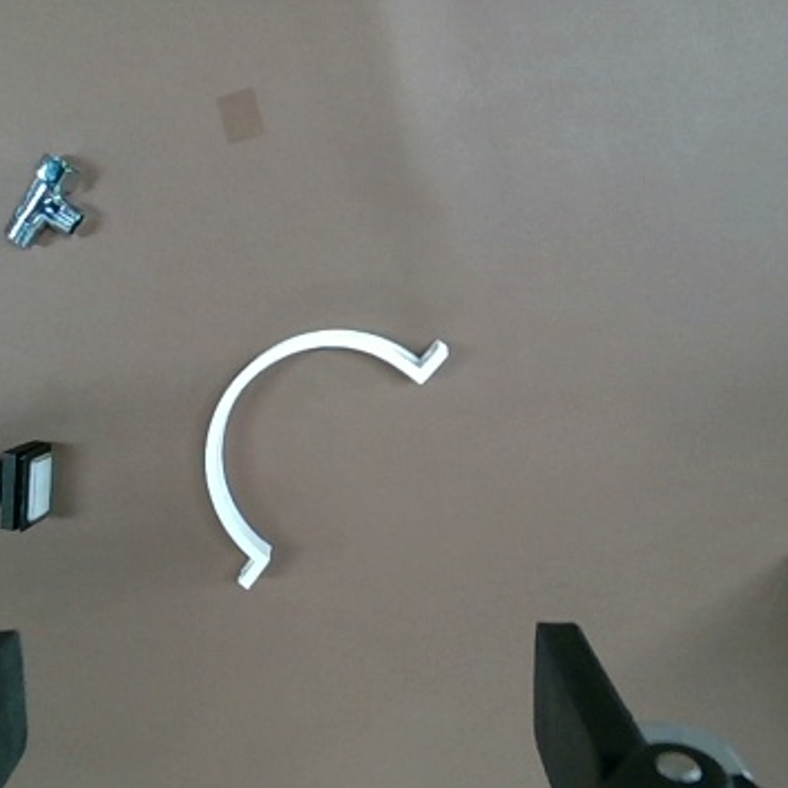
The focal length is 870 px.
<question>Measured only along the gripper's pointing direction, how far away from the fingertips is the white curved strip at (378, 347)?</question>
<answer>Approx. 38.1 cm.</answer>
<question>Is the white curved strip at (378, 347) on the gripper's right or left side?</question>
<answer>Right.</answer>
<question>Where does the white curved strip at (378, 347) lie vertically with respect to the gripper's line of approach, according to the wrist camera?</question>
<answer>Up by 1.1 cm.</answer>
